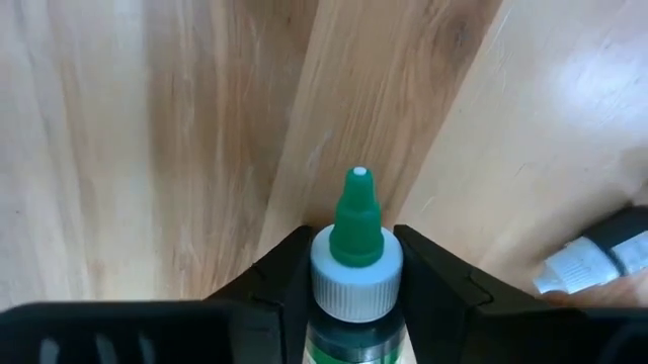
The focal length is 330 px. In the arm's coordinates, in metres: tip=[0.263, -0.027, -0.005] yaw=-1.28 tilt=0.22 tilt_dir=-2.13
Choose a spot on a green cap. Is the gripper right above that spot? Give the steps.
Green cap: pixel (356, 234)
Going straight down, the gripper lands at: (356, 242)
Gap right in the picture ≈ -0.004 m
Gap up in the picture ≈ 0.018 m
Picture right, in the arm's axes = (cos(yaw), sin(yaw)) = (cos(-1.28), sin(-1.28)) = (0.287, -0.958)
Picture up, in the arm's axes = (-sin(yaw), cos(yaw)) = (0.958, 0.287)
Move = gap right × picture right + gap up × picture up = -0.004 × (0.287, -0.958) + 0.018 × (0.958, 0.287) = (0.016, 0.009) m
Goal = tip + move = (0.263, -0.027) + (0.016, 0.009) = (0.279, -0.018) m
Distance to move = √(0.016² + 0.009²) = 0.018 m
Lined up (within 0.02 m)? 0.018 < 0.02, so yes
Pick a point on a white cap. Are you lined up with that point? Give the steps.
White cap: pixel (579, 268)
Going straight down, the gripper lands at: (356, 242)
Gap right in the picture ≈ 0.082 m
Gap up in the picture ≈ -0.015 m
Picture right, in the arm's axes = (cos(yaw), sin(yaw)) = (cos(-1.28), sin(-1.28)) = (0.287, -0.958)
Picture up, in the arm's axes = (-sin(yaw), cos(yaw)) = (0.958, 0.287)
Move = gap right × picture right + gap up × picture up = 0.082 × (0.287, -0.958) + (-0.015) × (0.958, 0.287) = (0.009, -0.083) m
Goal = tip + move = (0.263, -0.027) + (0.009, -0.083) = (0.272, -0.110) m
Distance to move = √(0.009² + (-0.083)²) = 0.083 m
Lined up (within 0.02 m)? 0.083 ≥ 0.02, so no
